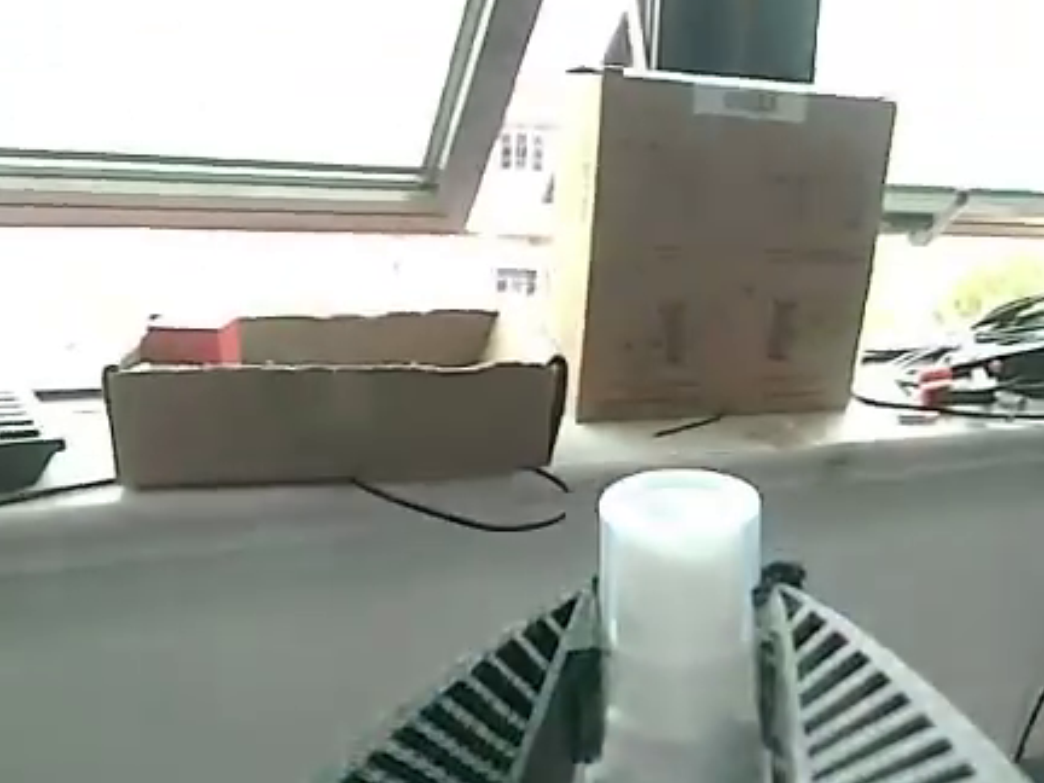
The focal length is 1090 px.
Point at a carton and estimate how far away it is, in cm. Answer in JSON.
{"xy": [721, 201], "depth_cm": 55.2}
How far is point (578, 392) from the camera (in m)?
0.57
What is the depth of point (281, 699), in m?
0.52
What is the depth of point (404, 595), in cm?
53.4
